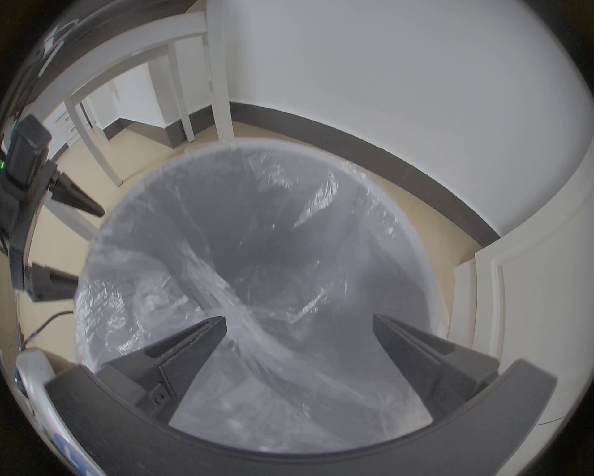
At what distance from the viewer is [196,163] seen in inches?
4.29

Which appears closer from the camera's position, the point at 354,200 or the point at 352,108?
the point at 354,200

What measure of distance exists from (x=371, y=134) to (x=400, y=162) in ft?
0.42

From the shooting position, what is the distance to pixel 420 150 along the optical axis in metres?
0.37

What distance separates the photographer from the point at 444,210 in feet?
1.47

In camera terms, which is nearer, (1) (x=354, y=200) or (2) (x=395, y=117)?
(1) (x=354, y=200)

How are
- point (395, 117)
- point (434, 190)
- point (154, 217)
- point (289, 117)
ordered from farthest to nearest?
point (289, 117) → point (434, 190) → point (395, 117) → point (154, 217)

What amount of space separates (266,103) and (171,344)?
2.309 feet

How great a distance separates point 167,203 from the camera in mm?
107

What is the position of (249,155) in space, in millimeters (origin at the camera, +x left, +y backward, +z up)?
(40, -121, 70)

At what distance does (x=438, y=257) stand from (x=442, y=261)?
0.02 meters

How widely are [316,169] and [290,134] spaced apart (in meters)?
0.55

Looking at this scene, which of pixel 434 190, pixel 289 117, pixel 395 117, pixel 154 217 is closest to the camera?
pixel 154 217

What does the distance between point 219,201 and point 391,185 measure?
55.9cm

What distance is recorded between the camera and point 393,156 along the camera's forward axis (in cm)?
42.9

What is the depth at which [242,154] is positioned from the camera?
0.392 feet

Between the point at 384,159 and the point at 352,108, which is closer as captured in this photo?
the point at 352,108

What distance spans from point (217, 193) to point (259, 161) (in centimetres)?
4.7

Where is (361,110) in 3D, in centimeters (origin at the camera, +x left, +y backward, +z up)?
(-18.9, -37.4, 37.8)

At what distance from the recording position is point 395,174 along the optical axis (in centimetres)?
46.9

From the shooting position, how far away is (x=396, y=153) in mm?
422

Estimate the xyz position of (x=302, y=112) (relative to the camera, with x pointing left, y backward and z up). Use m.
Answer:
(-0.017, -0.463, 0.434)

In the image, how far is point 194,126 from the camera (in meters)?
0.50
